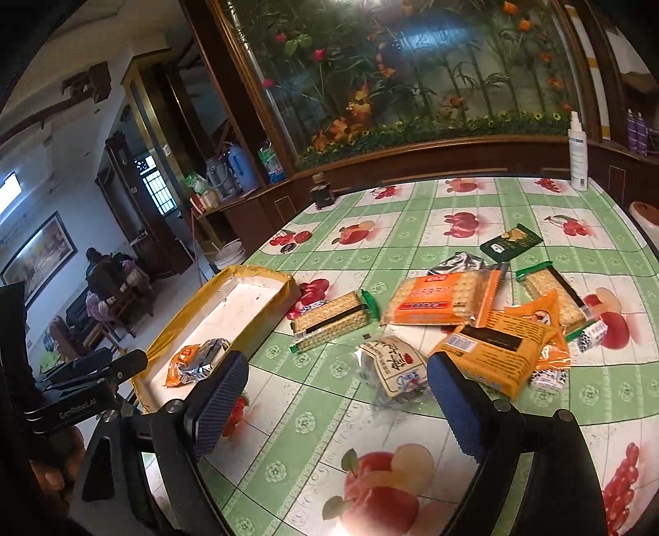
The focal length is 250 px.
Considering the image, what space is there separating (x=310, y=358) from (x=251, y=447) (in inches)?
4.81

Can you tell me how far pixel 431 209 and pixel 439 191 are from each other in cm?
8.9

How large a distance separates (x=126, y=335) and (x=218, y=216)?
223.5 cm

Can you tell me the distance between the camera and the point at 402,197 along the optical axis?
55.3 centimetres

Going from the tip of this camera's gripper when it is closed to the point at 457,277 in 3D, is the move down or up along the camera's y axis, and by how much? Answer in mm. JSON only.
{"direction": "up", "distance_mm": 43}

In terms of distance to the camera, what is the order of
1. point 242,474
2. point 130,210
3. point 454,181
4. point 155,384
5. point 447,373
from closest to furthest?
point 447,373 < point 242,474 < point 155,384 < point 454,181 < point 130,210

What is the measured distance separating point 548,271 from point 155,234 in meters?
4.131

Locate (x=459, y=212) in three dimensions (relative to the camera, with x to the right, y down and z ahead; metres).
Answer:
(0.224, -0.132, 0.413)

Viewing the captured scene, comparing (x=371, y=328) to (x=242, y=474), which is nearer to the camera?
(x=242, y=474)

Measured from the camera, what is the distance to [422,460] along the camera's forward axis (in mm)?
152

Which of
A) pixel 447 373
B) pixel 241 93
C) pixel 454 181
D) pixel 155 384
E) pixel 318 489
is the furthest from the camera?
pixel 241 93

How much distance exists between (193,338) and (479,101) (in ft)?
4.668

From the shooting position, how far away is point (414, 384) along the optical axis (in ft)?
0.595

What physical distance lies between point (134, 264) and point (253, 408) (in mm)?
3643

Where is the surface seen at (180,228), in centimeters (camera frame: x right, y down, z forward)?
(-262.2, -93.5, 362.4)

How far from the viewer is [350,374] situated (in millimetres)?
244

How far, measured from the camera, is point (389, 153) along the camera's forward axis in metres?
1.136

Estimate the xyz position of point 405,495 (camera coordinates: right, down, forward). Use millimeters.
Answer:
(51, 155, 133)

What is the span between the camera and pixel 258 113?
1.256 m

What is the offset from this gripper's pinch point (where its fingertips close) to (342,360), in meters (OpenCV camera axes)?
(0.006, 0.045, 0.132)

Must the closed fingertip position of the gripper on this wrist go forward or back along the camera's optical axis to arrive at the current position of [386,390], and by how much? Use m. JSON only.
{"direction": "forward", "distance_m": 0.048}

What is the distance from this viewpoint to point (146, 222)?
288.4cm

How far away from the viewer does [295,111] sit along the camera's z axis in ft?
4.076

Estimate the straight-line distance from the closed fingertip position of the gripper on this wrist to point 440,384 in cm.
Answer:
5.6

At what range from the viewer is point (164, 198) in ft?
14.135

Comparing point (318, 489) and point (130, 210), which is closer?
point (318, 489)

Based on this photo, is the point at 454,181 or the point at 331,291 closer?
the point at 331,291
